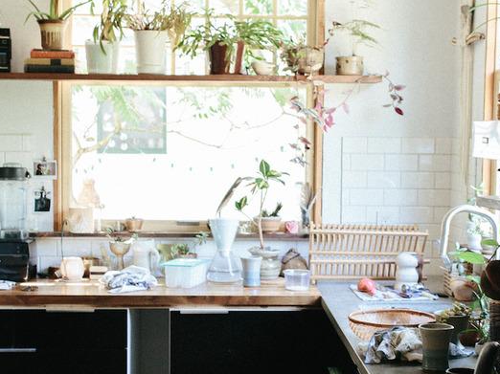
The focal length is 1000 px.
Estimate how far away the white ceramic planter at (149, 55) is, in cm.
454.3
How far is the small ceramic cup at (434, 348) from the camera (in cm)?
282.6
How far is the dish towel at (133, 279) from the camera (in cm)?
432.8
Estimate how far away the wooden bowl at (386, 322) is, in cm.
357.2
